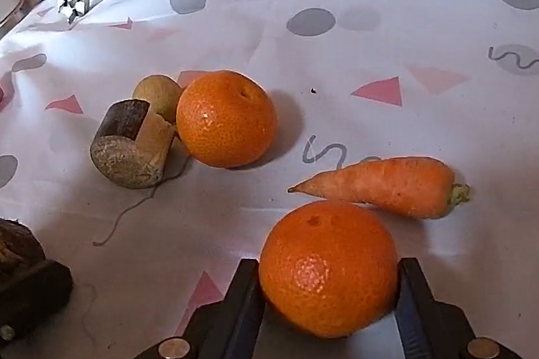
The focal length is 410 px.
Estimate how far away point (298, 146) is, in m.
0.171
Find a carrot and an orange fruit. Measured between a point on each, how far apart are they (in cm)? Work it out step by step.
Carrot: at (406, 186), depth: about 13.0 cm
Orange fruit: at (328, 259), depth: about 9.8 cm
Difference across the image: about 2.9 cm
Depth difference = 13.0 - 9.8 = 3.2 cm
Distance = sqrt(difference across the image^2 + depth difference^2) = sqrt(2.9^2 + 3.2^2) = 4.3 cm
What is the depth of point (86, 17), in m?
0.297
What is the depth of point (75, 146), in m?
0.183
